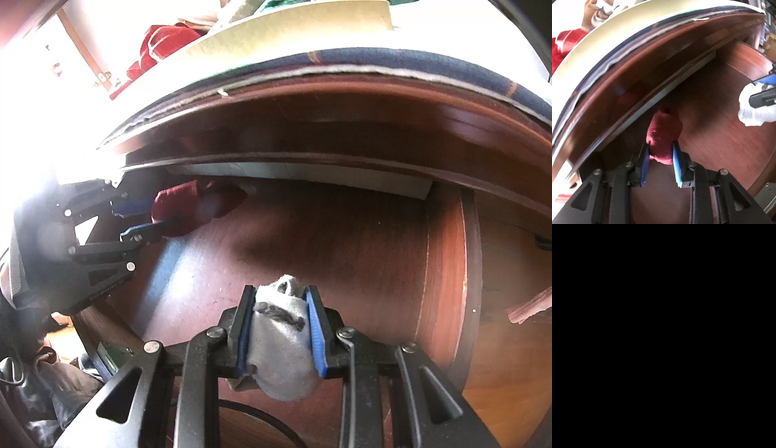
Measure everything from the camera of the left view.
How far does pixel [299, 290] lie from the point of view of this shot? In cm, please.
12 cm
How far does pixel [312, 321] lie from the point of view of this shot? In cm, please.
9 cm
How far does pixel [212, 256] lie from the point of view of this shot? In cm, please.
22 cm
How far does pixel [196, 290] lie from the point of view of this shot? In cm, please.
21 cm
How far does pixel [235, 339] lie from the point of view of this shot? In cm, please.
8 cm
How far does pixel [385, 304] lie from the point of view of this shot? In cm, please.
15 cm
